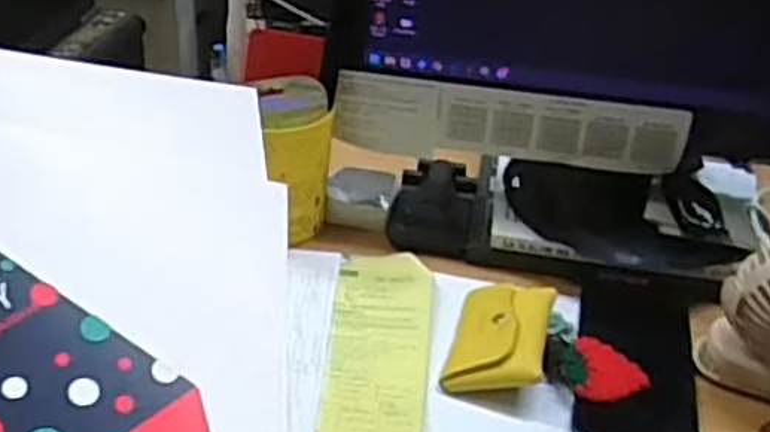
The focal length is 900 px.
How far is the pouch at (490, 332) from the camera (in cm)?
59.8
